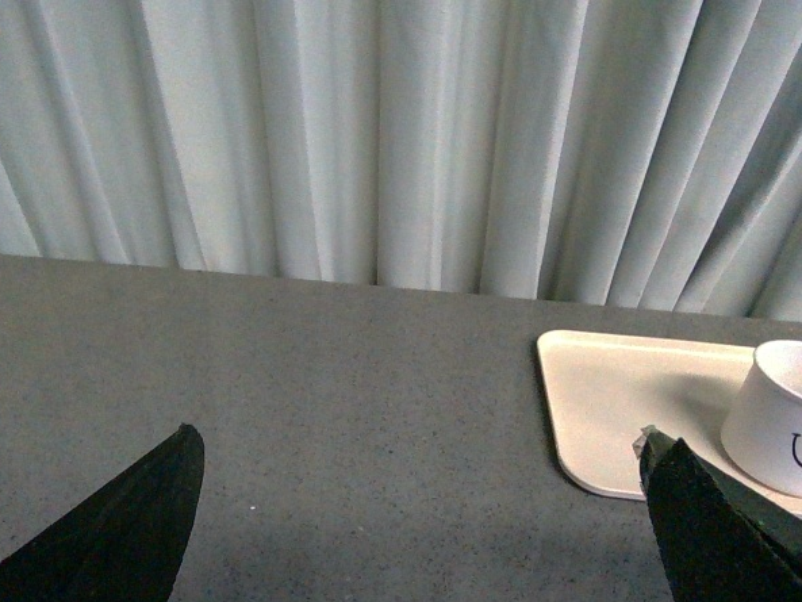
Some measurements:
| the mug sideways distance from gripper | 27.6 cm to the right |
